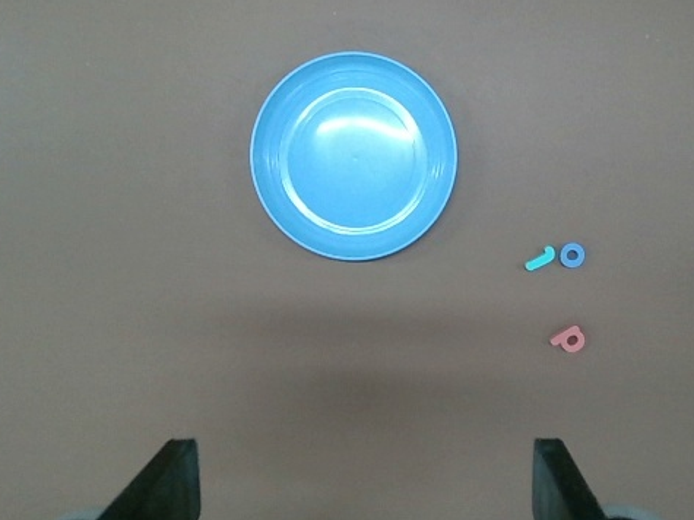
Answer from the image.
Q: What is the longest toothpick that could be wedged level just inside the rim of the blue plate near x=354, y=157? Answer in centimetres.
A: 19
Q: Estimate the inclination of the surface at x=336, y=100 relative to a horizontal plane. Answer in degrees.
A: 5
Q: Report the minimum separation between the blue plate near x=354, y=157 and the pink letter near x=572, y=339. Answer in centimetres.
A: 17
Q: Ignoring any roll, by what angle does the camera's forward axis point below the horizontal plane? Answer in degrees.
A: 81
